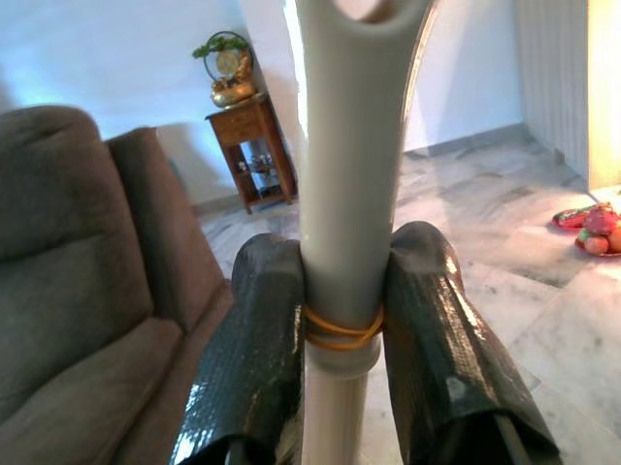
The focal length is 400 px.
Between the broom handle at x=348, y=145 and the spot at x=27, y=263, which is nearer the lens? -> The broom handle at x=348, y=145, it seems.
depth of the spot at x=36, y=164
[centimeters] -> The spot at x=36, y=164 sits about 71.7 cm away.
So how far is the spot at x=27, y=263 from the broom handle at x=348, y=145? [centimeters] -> Approximately 84.7 cm.
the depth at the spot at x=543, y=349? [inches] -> Its depth is about 43.1 in.
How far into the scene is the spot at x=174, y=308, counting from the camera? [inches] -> Close to 31.8 in.
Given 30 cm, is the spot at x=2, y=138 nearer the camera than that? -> no
